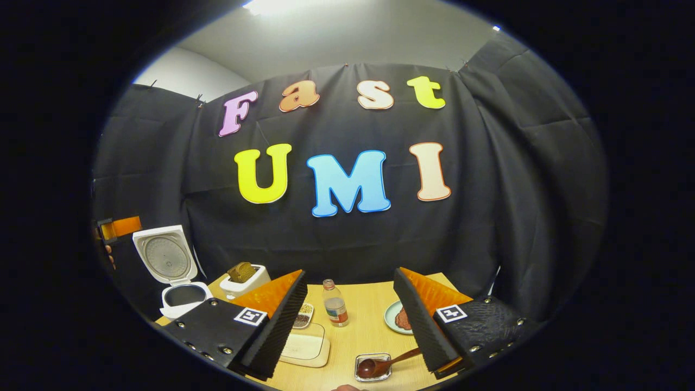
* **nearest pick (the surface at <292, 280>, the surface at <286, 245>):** The surface at <292, 280>.
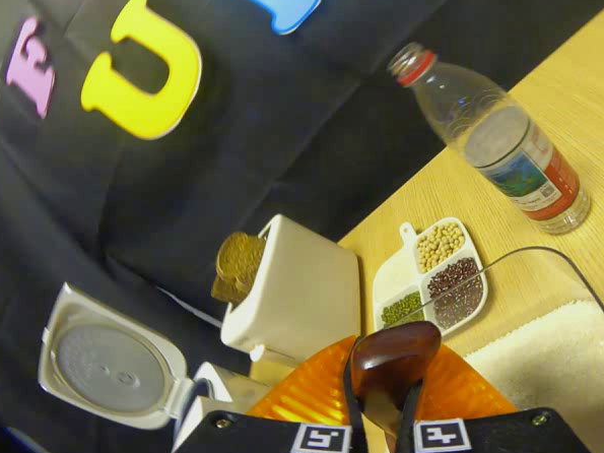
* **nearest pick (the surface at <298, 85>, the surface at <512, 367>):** The surface at <512, 367>.
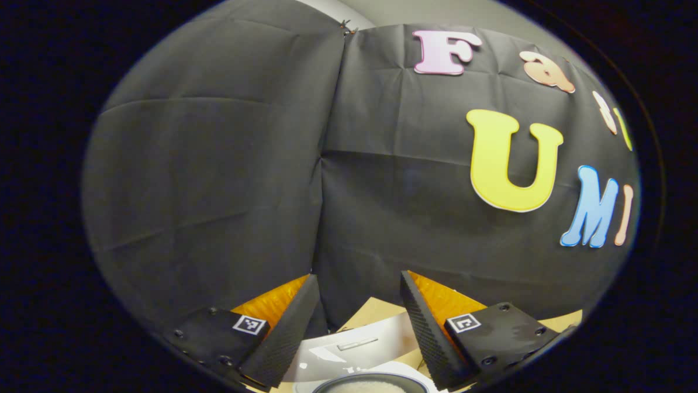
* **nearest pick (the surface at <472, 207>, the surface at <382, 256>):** The surface at <472, 207>.
